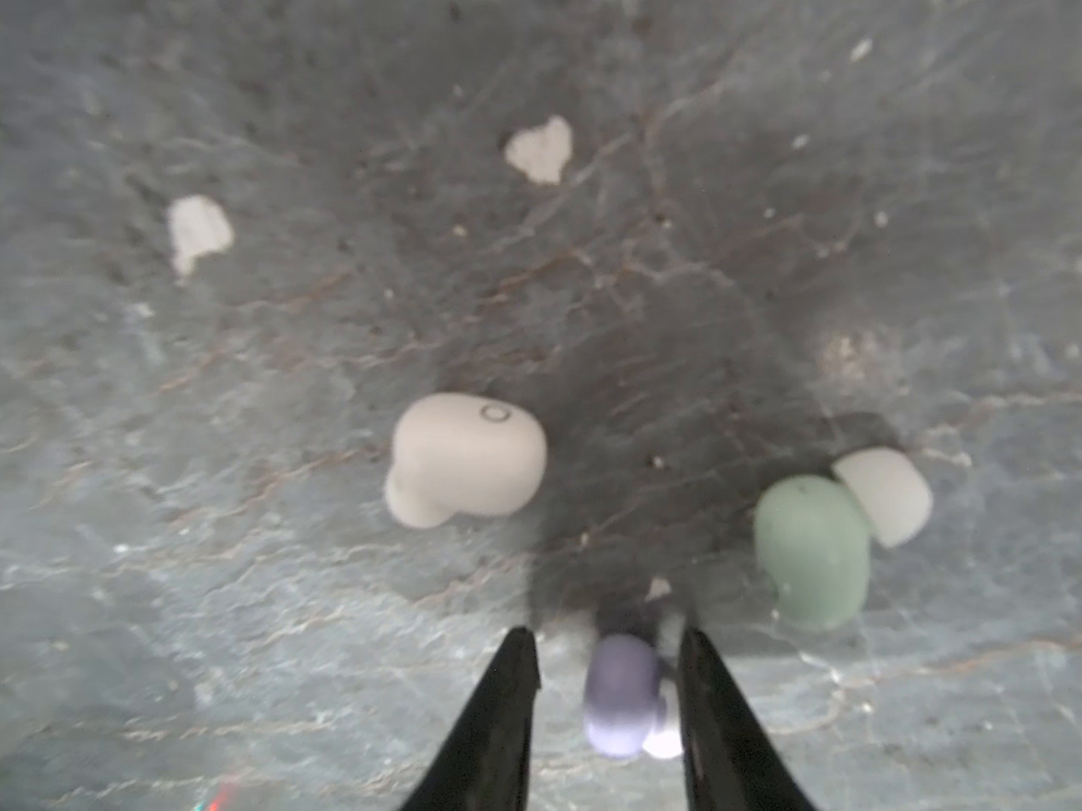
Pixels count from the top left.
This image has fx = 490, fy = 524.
<question>Hey, the place where the lilac earbud seen at (621, 680) is: how would the white earbud seen at (470, 445) have to move to get there, in the camera's left/right, up/down and forward/back?</question>
<answer>right: 0.021 meters, down: 0.043 meters and forward: 0.022 meters</answer>
<question>Would the robot find the white earbud seen at (470, 445) too wide for its fingers, which open to 0.039 meters? Answer yes or no.</question>
<answer>no</answer>
<question>Hey, can you tell me if the lilac earbud seen at (621, 680) is narrower than 0.03 meters? Answer yes or no.</question>
<answer>yes</answer>
